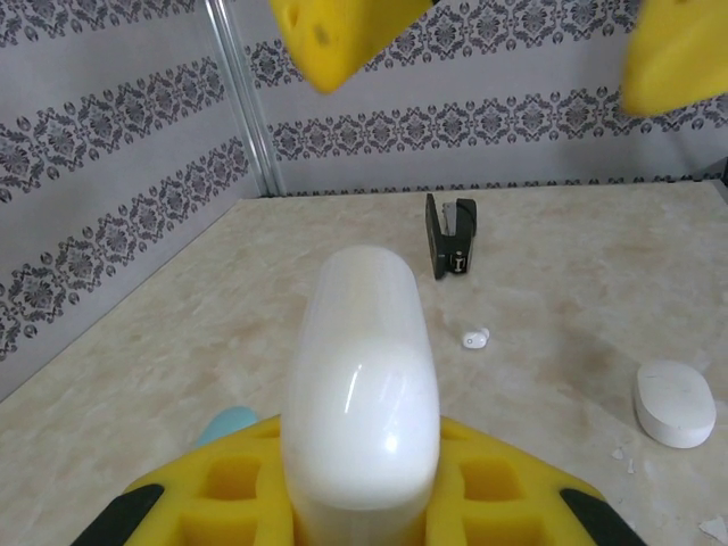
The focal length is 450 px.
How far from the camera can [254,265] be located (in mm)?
597

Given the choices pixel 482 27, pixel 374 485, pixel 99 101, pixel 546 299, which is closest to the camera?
pixel 374 485

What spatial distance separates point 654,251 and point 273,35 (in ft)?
2.05

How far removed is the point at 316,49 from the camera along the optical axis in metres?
0.12

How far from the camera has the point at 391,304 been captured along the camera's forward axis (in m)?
0.08

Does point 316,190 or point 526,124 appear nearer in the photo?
point 526,124

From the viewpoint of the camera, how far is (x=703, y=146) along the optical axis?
0.60m

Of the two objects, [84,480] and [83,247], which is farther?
[83,247]

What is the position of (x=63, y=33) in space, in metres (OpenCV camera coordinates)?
(-0.336, -0.278, 0.507)

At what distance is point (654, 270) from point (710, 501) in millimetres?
238

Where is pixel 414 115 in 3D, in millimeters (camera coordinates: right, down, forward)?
(93, -258, 715)

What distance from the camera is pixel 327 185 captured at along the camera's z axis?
2.773ft

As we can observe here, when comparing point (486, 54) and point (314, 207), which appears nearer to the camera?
point (486, 54)

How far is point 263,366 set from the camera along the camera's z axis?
1.390 ft

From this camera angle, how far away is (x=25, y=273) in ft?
1.56

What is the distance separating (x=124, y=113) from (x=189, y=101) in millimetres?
128

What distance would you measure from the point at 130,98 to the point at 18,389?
1.255 feet

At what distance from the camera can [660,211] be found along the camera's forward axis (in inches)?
20.23

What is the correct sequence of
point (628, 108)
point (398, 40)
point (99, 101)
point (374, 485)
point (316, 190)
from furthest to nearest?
1. point (316, 190)
2. point (398, 40)
3. point (99, 101)
4. point (628, 108)
5. point (374, 485)

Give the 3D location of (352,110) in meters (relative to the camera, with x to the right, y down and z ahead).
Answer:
(-0.007, -0.277, 0.747)

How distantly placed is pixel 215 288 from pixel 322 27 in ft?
1.59

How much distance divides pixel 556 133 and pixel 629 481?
1.742 ft

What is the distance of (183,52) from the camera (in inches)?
26.53
